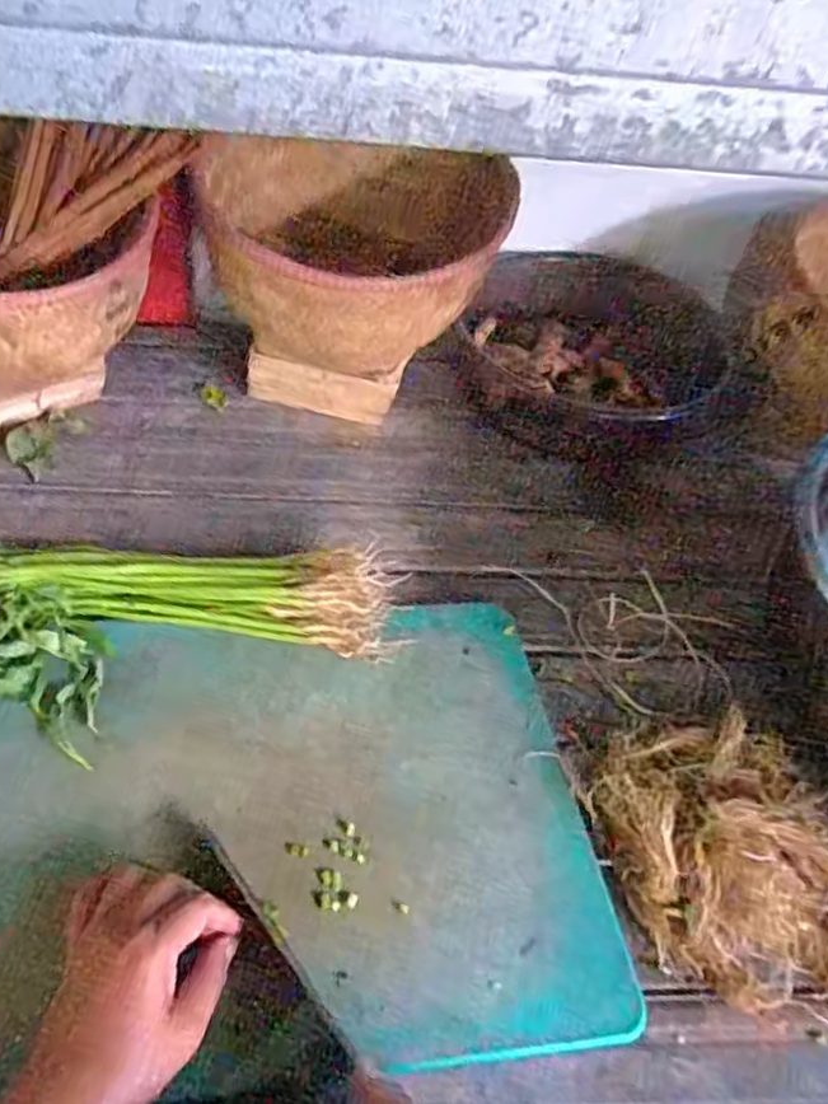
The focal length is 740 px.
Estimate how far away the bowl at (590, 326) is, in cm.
76.8
